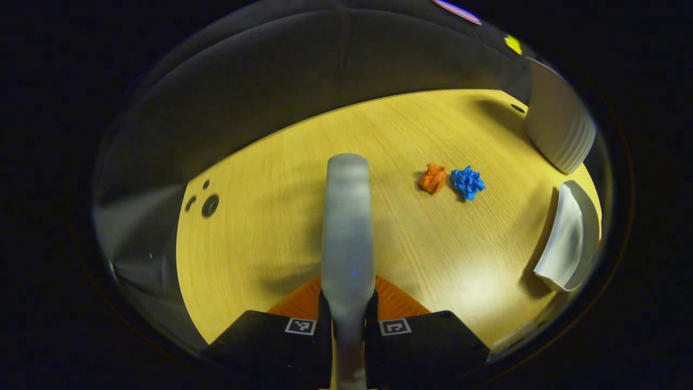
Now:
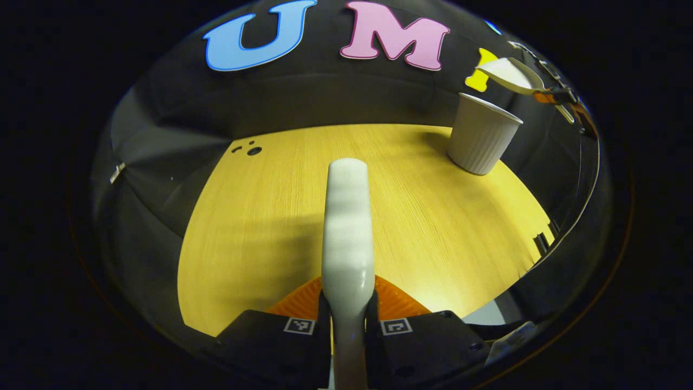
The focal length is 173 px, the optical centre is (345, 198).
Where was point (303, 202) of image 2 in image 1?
hidden
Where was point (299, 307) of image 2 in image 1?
on the gripper
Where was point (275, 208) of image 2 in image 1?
hidden
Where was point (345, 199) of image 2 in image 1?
moved
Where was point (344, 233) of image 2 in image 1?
moved
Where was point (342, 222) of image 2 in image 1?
moved
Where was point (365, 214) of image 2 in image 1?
moved
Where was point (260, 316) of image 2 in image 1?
on the gripper
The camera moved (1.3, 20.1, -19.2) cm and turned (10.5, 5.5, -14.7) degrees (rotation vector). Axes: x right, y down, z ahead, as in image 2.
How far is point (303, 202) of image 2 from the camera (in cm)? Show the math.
Match in image 1: hidden, so can't triangulate
Depth by eye ≈ 37.8 cm
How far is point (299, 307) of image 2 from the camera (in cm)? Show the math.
Match in image 1: it moves with the camera, so can't triangulate
Depth by eye ≈ 8.3 cm
